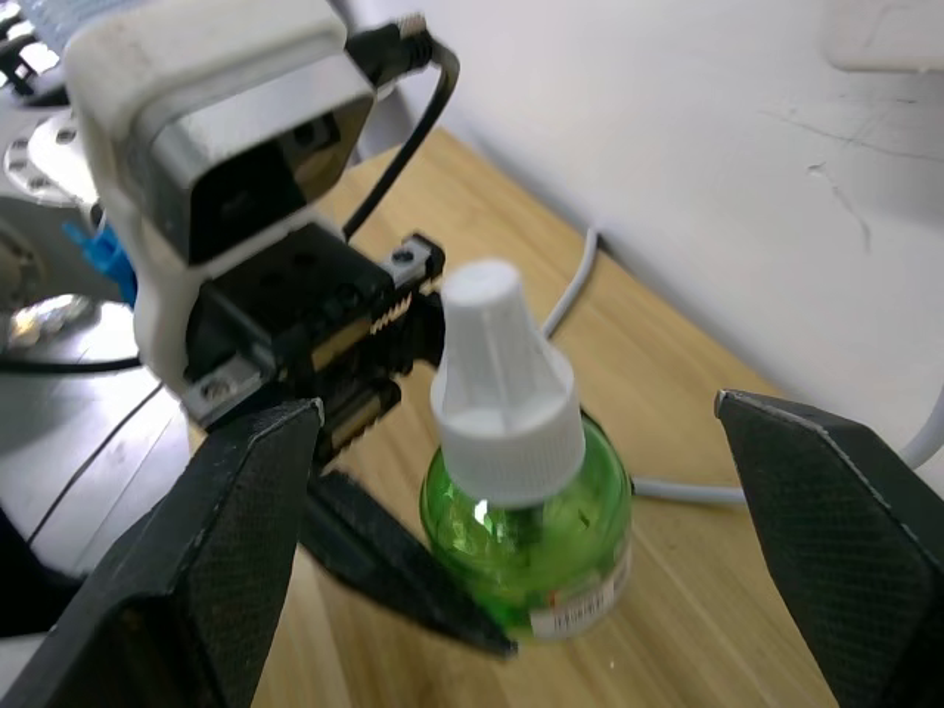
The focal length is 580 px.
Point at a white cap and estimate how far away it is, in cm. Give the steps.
Location: (503, 394)
Opposite edges: (478, 261), (524, 505)
Span in the image = sqrt((524 - 478)^2 + (505 - 261)^2) = 248 px
Actual span ≈ 5.0 cm
Distance from the camera = focal length * actual span / span in the image = 580 * 5.0 / 248 = 11.7 cm
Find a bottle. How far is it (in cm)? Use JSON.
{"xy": [525, 494], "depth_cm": 11.7}
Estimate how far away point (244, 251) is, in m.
0.141
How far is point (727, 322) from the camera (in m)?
0.290
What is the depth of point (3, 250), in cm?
20.0
